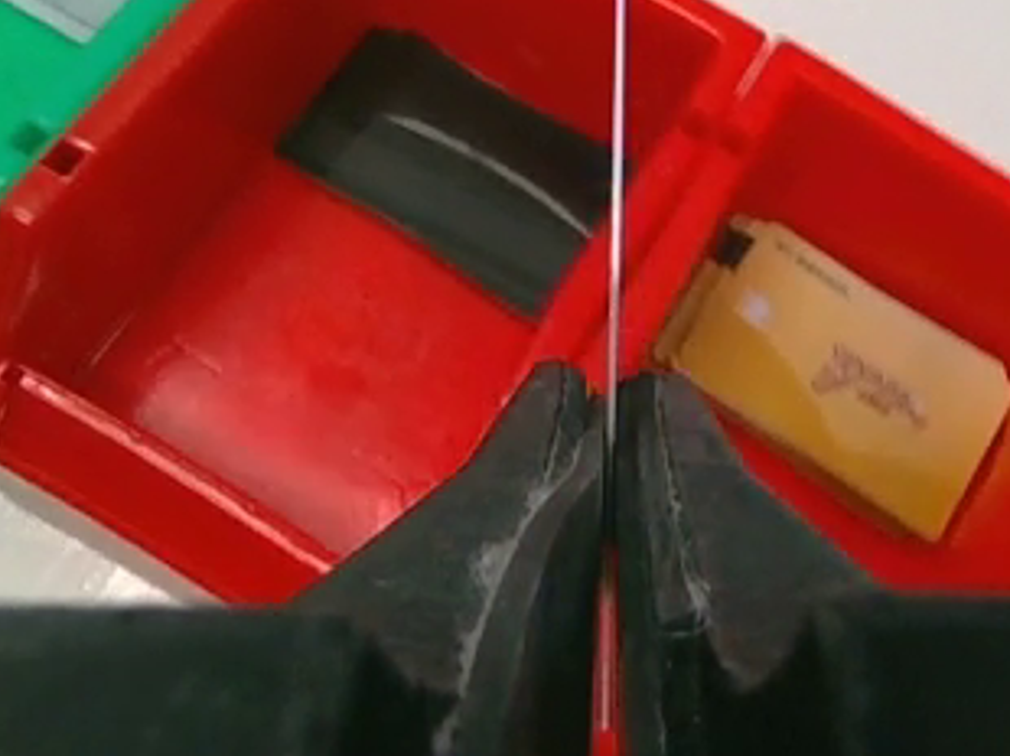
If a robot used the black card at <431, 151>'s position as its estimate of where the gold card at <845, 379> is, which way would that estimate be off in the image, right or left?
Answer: left
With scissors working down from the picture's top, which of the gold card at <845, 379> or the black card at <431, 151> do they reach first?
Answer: the black card
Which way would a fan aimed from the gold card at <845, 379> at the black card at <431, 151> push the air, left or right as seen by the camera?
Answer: left
